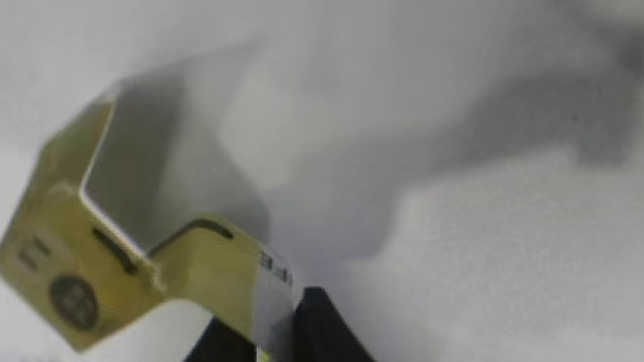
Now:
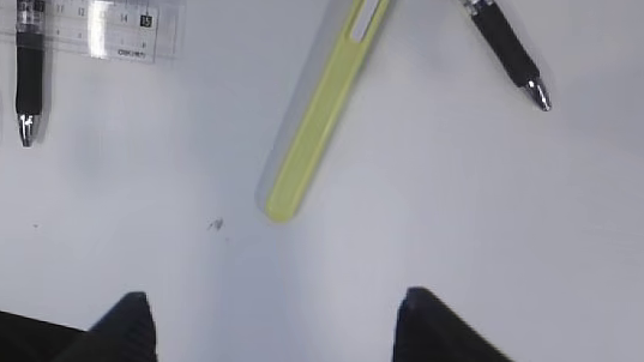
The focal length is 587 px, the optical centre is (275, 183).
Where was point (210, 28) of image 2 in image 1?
out of view
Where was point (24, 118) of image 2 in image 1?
out of view
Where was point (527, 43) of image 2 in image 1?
out of view
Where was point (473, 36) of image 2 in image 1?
out of view
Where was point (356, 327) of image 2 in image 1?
out of view
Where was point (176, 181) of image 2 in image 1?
out of view
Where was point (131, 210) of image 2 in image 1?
out of view
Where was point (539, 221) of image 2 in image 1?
out of view
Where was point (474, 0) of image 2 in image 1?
out of view
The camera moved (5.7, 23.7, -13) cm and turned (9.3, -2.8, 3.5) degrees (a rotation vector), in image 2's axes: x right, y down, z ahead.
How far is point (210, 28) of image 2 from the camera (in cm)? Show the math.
Same point in image 1: out of view, so can't triangulate
Depth by eye ≈ 27.8 cm
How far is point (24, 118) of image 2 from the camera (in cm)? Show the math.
Same point in image 1: out of view, so can't triangulate
Depth by eye ≈ 28.5 cm
